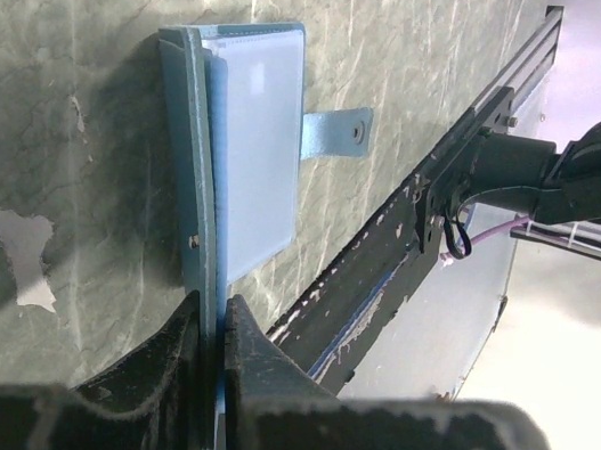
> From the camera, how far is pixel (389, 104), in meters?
0.314
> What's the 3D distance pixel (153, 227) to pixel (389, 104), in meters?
0.189
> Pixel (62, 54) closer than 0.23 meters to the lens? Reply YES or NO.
YES.
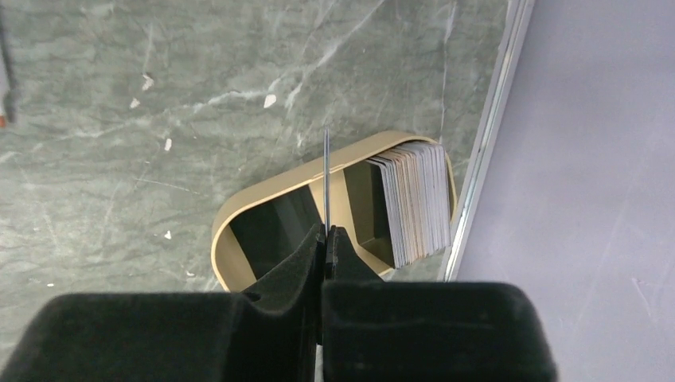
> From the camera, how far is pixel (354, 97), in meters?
0.271
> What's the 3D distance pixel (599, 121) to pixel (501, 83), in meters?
0.087
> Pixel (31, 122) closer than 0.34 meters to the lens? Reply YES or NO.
YES.
